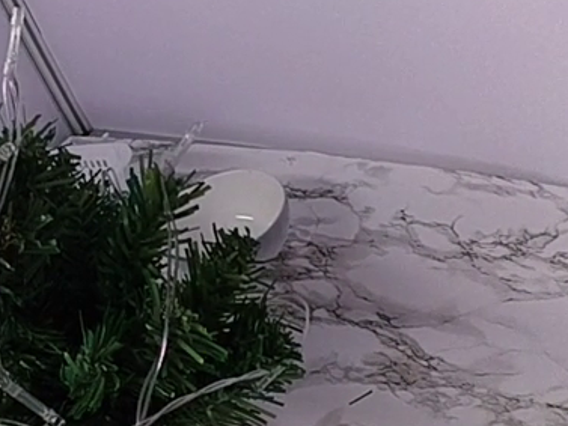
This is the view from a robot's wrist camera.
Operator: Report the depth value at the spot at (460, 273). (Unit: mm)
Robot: 404
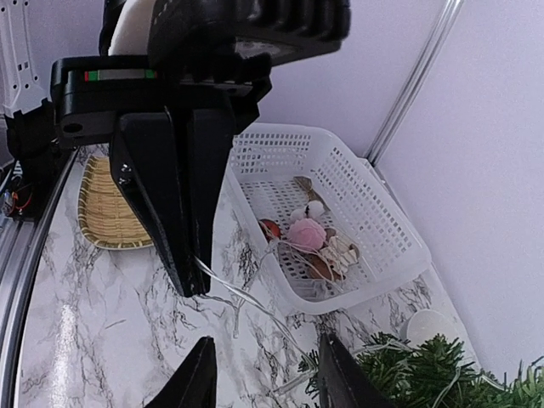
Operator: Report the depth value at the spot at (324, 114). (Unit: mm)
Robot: 689
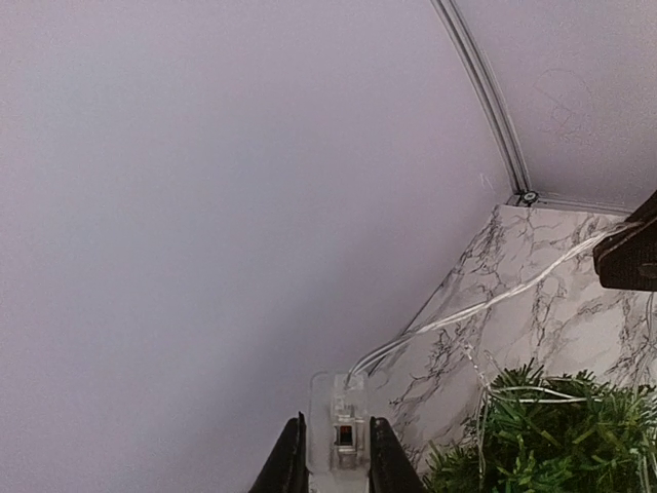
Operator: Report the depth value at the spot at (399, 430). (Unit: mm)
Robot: 439
